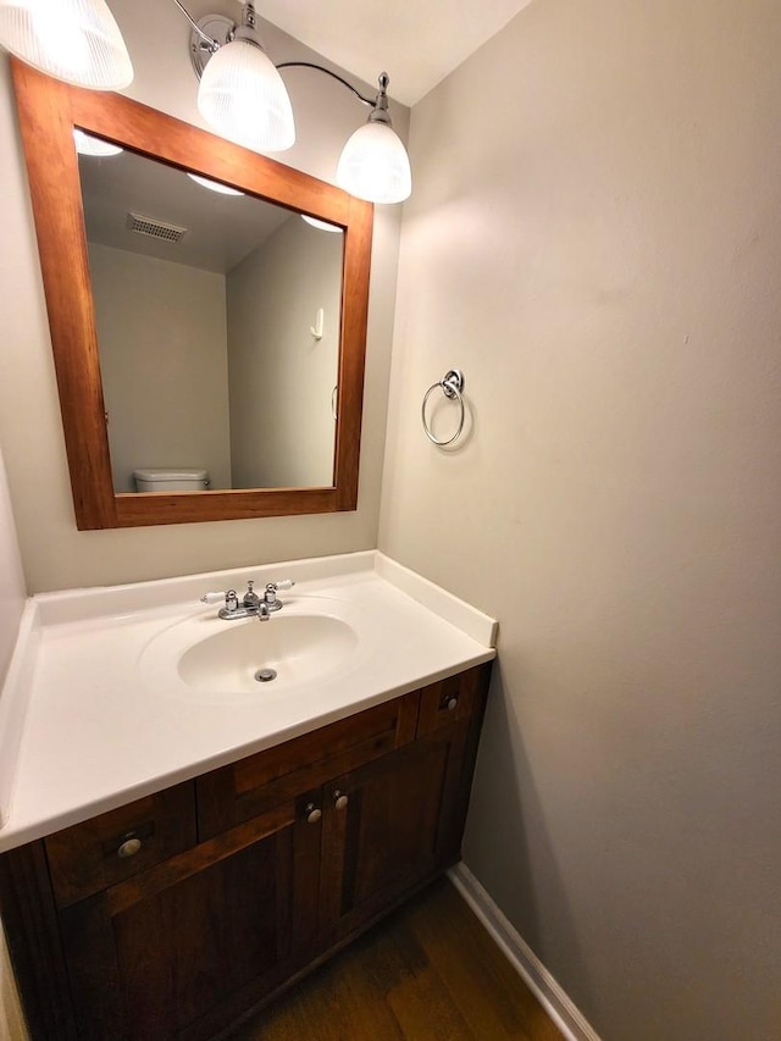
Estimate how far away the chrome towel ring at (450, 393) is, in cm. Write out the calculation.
Endpoints: (447, 371), (447, 450)
Physical span ≈ 21.2 cm
Span in the image = 450 − 371 = 79 px
Focal length ≈ 410 px
Depth = focal length × physical span / span in the image = 410 × 21.2 / 79 = 110.0 cm
